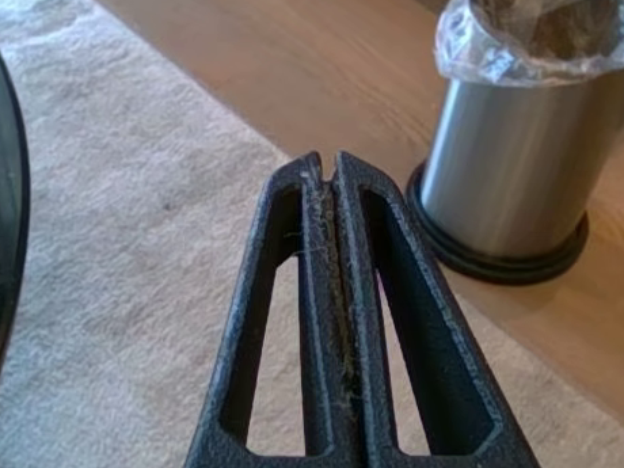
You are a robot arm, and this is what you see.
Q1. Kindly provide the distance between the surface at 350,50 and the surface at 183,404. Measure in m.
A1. 0.700 m

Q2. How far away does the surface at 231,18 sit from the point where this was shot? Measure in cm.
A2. 143.8 cm

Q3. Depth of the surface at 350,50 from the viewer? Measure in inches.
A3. 55.4 in

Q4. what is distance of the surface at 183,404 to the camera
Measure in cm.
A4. 92.5 cm

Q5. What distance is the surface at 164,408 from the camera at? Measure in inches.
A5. 36.2 in

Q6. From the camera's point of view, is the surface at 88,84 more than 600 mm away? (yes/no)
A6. yes

